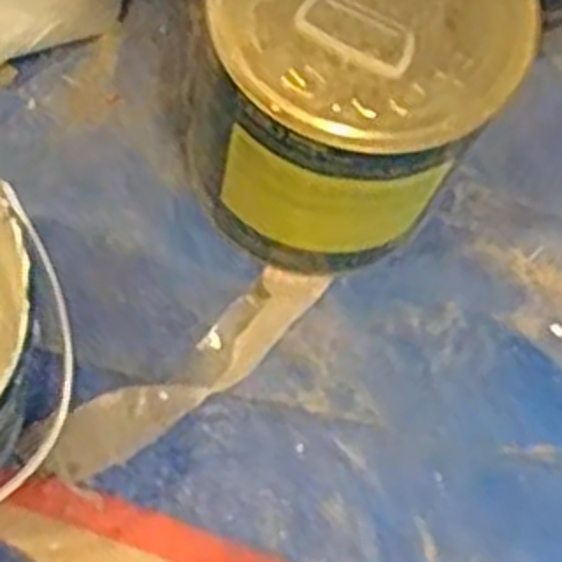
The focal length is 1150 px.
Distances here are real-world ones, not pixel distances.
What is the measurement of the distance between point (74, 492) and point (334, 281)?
0.203 m

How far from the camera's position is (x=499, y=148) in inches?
30.20

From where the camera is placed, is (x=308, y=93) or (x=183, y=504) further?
(x=183, y=504)

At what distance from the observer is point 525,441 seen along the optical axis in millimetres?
709

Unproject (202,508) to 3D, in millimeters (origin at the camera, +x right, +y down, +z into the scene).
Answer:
(-46, 130, 681)

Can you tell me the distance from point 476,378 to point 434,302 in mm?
51

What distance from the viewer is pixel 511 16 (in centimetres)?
56.8

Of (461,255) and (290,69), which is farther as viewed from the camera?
(461,255)

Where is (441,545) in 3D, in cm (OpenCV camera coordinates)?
(8.9, 14.8, 69.0)

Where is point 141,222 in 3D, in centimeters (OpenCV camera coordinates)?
(-8.8, -3.7, 71.9)

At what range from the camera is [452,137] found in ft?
1.826

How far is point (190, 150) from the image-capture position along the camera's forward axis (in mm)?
753

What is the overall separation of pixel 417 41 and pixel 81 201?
258mm

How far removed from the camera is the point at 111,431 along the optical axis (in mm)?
670

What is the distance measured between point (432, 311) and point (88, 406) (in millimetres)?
219

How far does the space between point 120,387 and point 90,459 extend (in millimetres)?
49

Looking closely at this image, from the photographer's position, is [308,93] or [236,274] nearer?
[308,93]

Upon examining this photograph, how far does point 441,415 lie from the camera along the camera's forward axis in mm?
709

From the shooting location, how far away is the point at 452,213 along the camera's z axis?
754 mm

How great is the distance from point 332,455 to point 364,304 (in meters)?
0.094

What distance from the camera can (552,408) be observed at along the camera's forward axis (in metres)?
0.718
